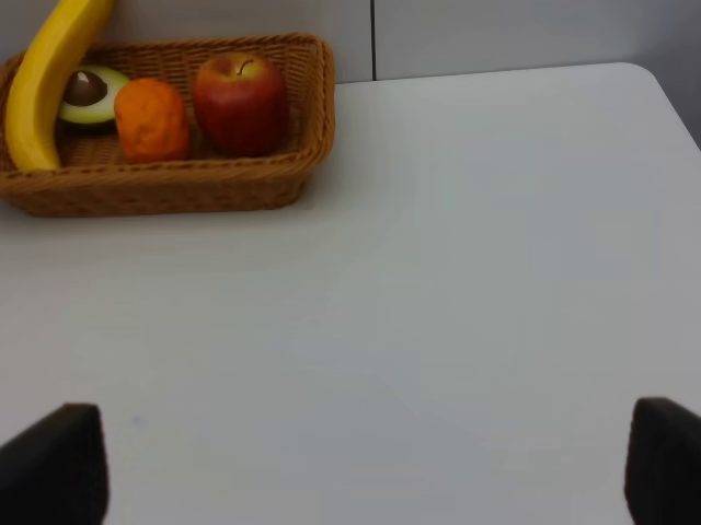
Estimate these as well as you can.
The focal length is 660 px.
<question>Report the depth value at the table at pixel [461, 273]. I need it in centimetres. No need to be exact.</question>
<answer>49 centimetres</answer>
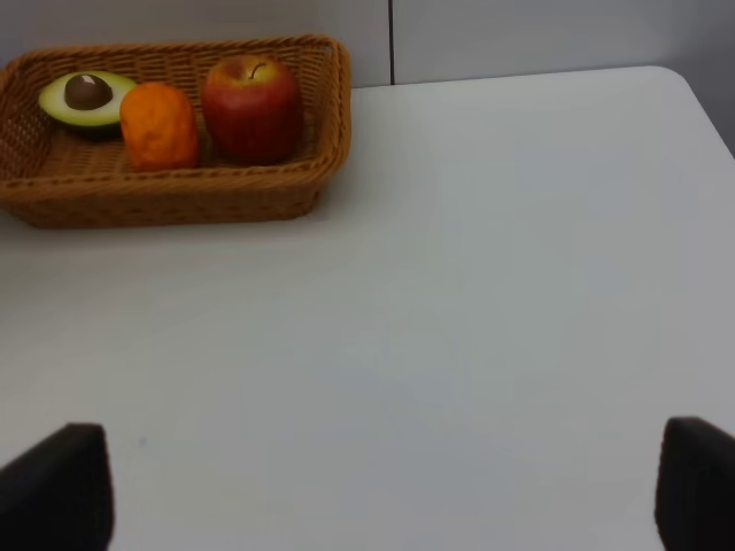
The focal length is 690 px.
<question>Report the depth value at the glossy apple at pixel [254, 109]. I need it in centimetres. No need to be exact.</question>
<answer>53 centimetres</answer>
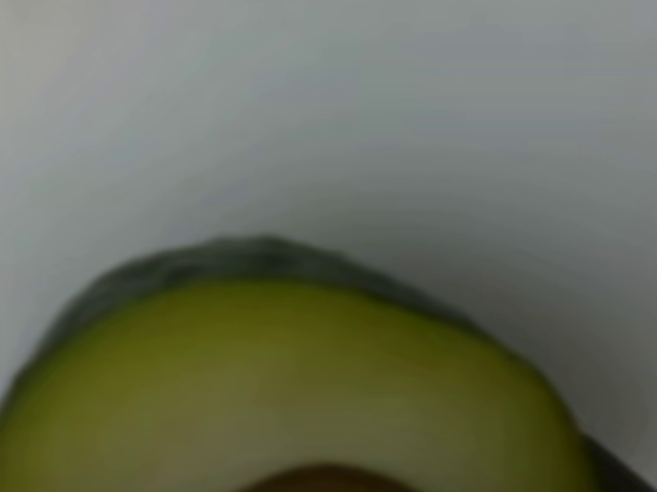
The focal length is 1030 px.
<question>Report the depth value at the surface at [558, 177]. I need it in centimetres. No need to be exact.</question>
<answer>12 centimetres</answer>
